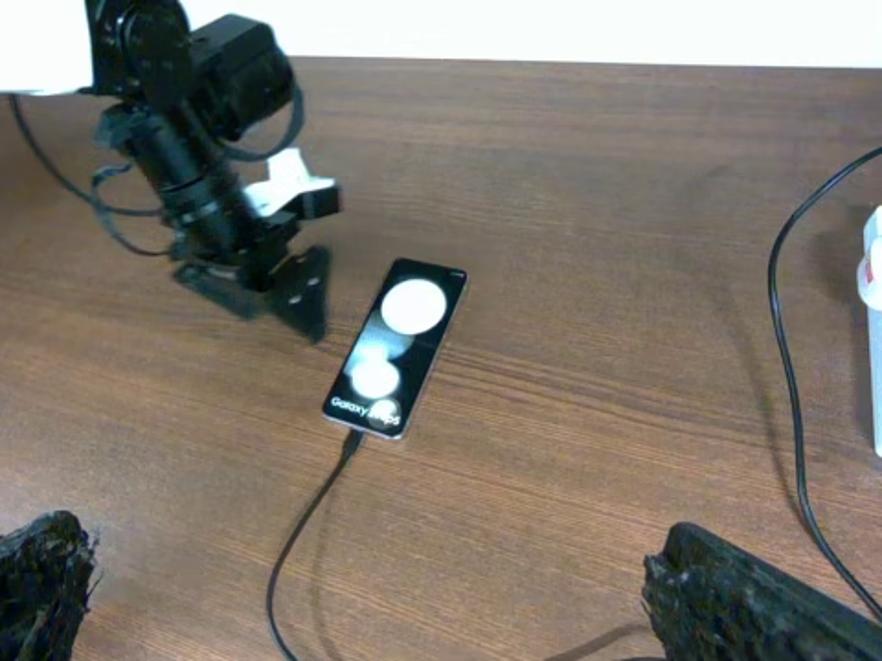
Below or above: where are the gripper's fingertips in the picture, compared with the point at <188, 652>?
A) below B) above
B)
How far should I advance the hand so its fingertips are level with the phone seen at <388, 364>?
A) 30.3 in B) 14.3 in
B)
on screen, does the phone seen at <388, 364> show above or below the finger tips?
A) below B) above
B)
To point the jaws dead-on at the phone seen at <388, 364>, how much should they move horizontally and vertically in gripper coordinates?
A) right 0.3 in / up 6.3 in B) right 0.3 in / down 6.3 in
B)
